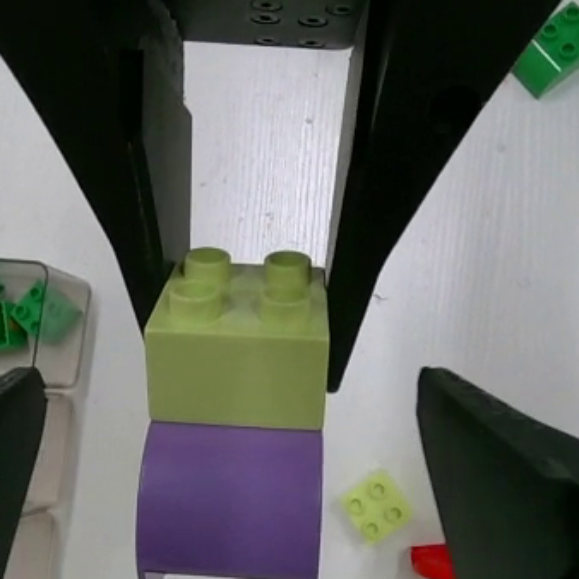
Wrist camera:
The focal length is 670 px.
Is the claim 'the yellow-green lego at [237, 334] is nearer the camera than the thin green lego at [567, 41]' true?
A: no
B: yes
B
Facing the camera, which way do I nudge the thin green lego at [567, 41] so it gets nearer the purple lego at [230, 501], my left or right?
A: right
B: left
A
If a laser pointer's dot moved from the purple lego at [230, 501] to the thin green lego at [567, 41] on a screen displaying this picture, would it travel left or right?
A: left
B: right
B
